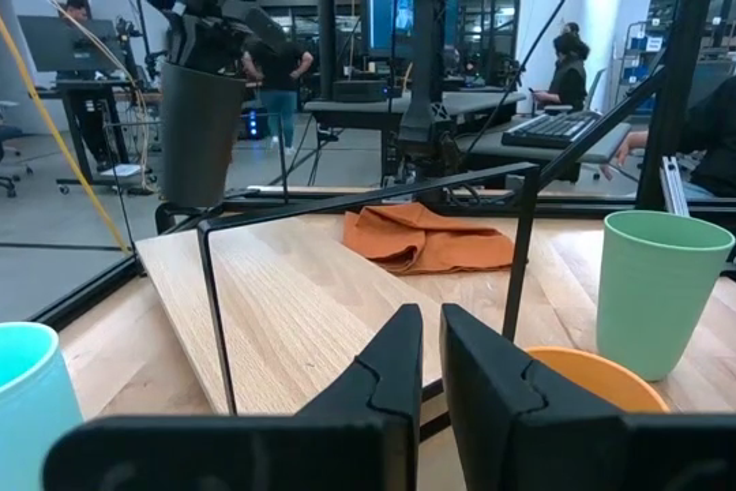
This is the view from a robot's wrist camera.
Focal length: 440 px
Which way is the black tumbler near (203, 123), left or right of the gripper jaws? left
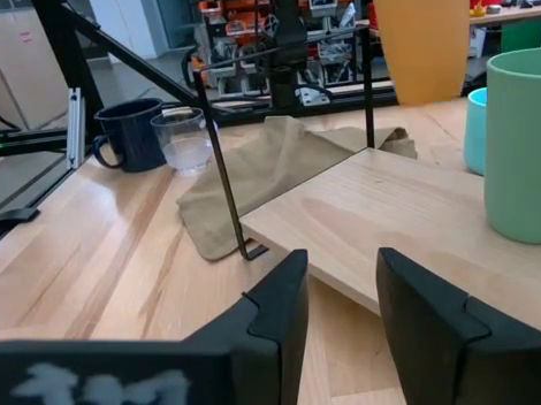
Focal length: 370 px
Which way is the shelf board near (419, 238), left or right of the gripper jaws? right
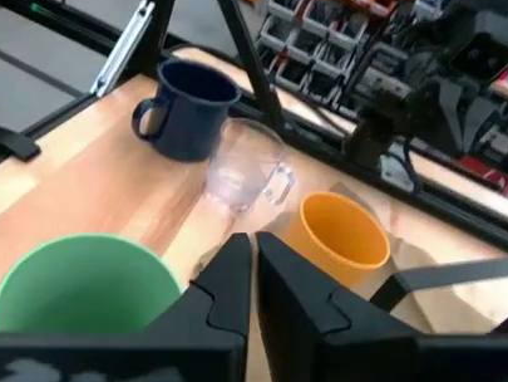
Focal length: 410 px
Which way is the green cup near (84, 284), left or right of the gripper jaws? left
